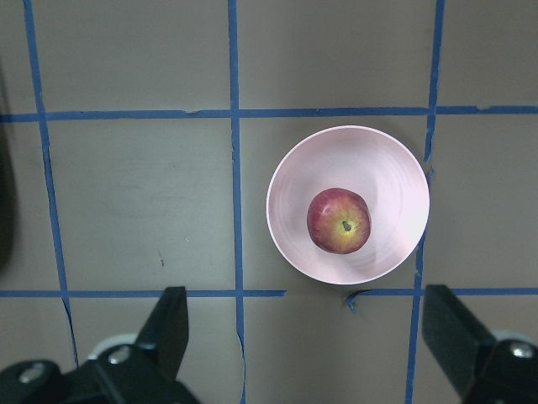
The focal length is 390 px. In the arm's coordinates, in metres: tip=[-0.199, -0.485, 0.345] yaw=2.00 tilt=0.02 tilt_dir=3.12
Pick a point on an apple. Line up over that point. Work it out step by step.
Apple: pixel (339, 215)
Spot straight below the gripper: (289, 182)
Offset right in the picture ≈ 0.053 m
Offset up in the picture ≈ -0.029 m
Picture right, in the arm's axes = (cos(yaw), sin(yaw)) = (cos(2.00), sin(2.00)) = (-0.416, 0.909)
Picture up, in the arm's axes = (-sin(yaw), cos(yaw)) = (-0.909, -0.416)
Move = offset right · picture right + offset up · picture up = 0.053 · (-0.416, 0.909) + (-0.029) · (-0.909, -0.416) = (0.004, 0.060) m
Goal = tip + move = (-0.199, -0.485) + (0.004, 0.060) = (-0.195, -0.425) m
Length of the move = √(0.004² + 0.060²) = 0.060 m
Lined up before the move (within 0.02 m)? 0.060 ≥ 0.02, so no
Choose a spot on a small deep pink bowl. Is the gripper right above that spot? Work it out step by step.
Small deep pink bowl: pixel (357, 159)
Spot straight below the gripper: (289, 182)
Offset right in the picture ≈ 0.084 m
Offset up in the picture ≈ 0.025 m
Picture right, in the arm's axes = (cos(yaw), sin(yaw)) = (cos(2.00), sin(2.00)) = (-0.416, 0.909)
Picture up, in the arm's axes = (-sin(yaw), cos(yaw)) = (-0.909, -0.416)
Move = offset right · picture right + offset up · picture up = 0.084 · (-0.416, 0.909) + 0.025 · (-0.909, -0.416) = (-0.058, 0.066) m
Goal = tip + move = (-0.199, -0.485) + (-0.058, 0.066) = (-0.257, -0.419) m
Length of the move = √((-0.058)² + 0.066²) = 0.088 m
Lined up (within 0.02 m)? 0.088 ≥ 0.02, so no
